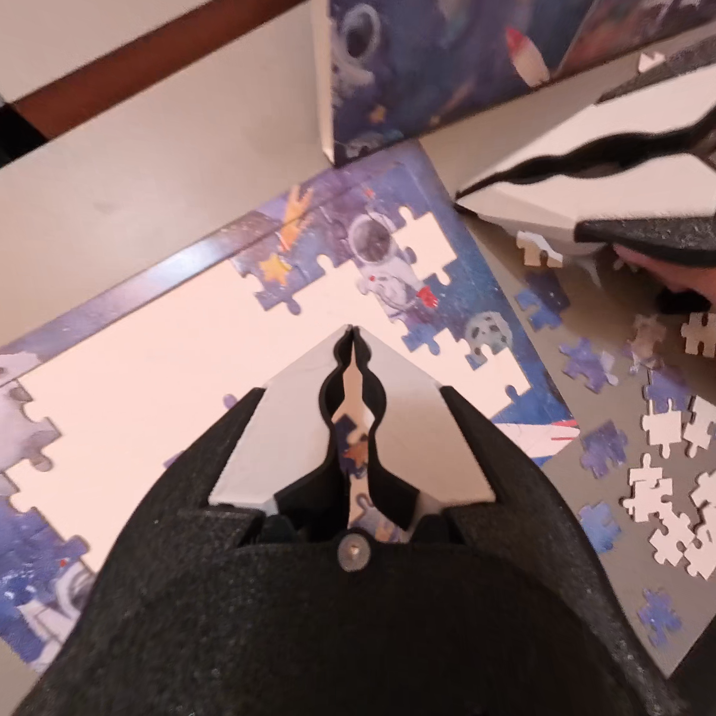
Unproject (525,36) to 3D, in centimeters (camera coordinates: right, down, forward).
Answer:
(8.2, -15.8, 14.7)

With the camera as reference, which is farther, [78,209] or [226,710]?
[78,209]

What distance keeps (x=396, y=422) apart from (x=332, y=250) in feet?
0.37

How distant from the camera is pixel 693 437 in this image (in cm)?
21.3

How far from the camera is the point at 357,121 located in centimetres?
14.1

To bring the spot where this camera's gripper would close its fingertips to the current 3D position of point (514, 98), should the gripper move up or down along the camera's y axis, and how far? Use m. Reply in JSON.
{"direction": "up", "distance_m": 0.143}

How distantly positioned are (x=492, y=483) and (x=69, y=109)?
231 mm

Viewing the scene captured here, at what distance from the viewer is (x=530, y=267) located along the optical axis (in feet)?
0.61

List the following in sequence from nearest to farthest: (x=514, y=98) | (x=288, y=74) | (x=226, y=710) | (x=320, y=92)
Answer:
(x=226, y=710) < (x=320, y=92) < (x=288, y=74) < (x=514, y=98)

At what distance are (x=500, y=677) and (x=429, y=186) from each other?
19.5 cm

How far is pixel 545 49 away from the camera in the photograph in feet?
0.52

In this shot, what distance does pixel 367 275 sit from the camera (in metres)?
0.17

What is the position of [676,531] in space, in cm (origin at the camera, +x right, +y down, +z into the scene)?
(22.5, 12.2, 21.2)

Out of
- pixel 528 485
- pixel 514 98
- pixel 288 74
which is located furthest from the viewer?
pixel 514 98

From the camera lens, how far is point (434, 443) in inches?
3.00

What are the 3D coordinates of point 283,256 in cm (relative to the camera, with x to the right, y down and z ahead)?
(-3.9, -5.3, 15.7)

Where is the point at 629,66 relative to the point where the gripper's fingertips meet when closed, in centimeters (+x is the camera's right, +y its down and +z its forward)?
(17.9, -17.7, 4.5)

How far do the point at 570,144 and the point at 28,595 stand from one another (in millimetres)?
321

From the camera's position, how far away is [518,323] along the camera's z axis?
185 mm

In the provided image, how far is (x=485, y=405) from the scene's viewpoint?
182 mm

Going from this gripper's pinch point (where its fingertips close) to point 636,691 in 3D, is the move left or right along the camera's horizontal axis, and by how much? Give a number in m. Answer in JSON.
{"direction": "right", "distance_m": 0.037}

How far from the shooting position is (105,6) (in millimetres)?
140

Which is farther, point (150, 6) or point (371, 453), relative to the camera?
point (150, 6)

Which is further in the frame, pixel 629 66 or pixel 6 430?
pixel 629 66

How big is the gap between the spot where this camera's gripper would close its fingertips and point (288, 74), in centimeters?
13.8

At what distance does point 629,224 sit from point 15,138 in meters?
0.27

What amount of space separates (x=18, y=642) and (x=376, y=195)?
277 mm
